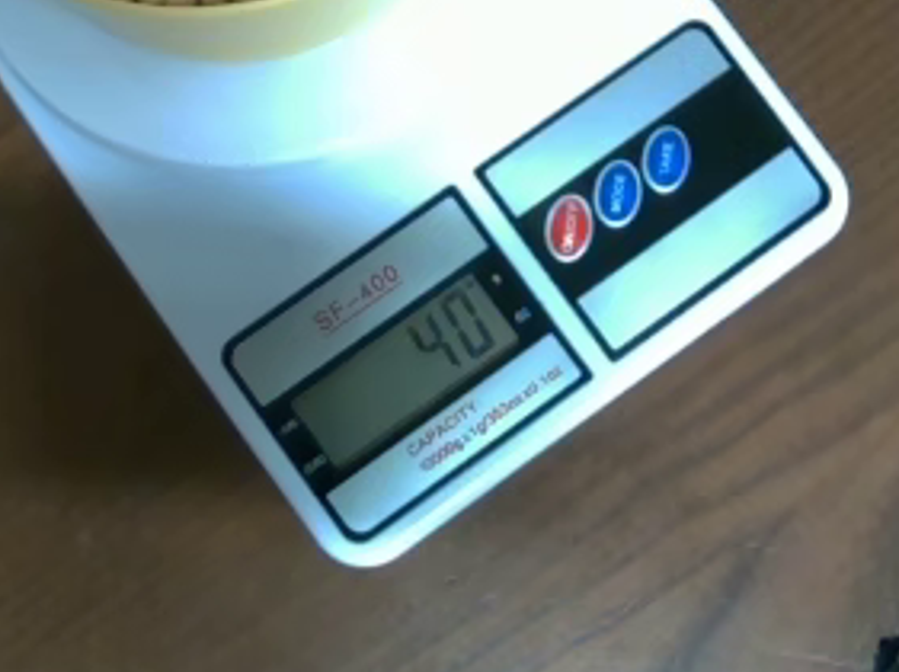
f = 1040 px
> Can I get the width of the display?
1.9 centimeters
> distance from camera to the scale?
24.3 centimeters
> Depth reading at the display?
24.1 centimeters
